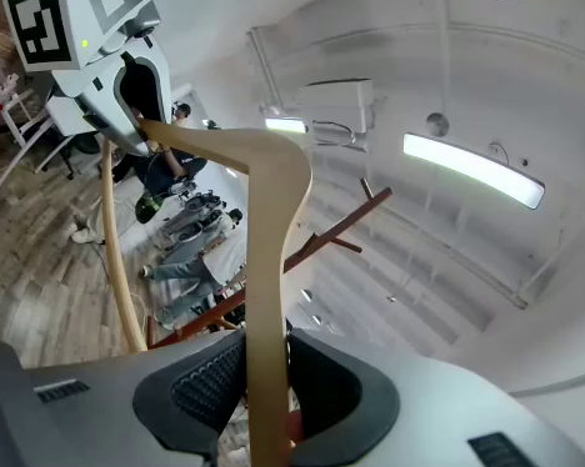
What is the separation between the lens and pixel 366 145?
5.748 ft

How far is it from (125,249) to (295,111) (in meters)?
2.787

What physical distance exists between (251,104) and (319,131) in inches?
87.04

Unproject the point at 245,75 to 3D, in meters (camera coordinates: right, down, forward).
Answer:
(-0.843, -3.033, 2.922)

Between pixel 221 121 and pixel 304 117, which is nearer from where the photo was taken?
pixel 304 117

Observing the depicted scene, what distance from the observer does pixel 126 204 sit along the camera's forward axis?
7.578 ft

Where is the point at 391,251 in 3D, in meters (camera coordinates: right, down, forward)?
(1.918, 0.344, 3.440)

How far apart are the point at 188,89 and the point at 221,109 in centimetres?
76.6

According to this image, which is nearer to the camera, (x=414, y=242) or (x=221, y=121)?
(x=414, y=242)

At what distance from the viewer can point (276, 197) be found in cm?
11.0

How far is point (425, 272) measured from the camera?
2.950 meters

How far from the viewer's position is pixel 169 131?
0.136 meters

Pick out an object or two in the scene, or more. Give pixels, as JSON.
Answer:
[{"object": "coat rack", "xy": [334, 227]}, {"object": "hanger", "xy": [275, 252]}]

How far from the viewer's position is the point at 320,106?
1.784 m

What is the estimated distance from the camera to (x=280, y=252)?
101 millimetres

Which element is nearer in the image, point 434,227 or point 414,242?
point 434,227

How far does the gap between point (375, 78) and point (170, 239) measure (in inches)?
157.76

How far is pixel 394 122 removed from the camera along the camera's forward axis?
1754 millimetres
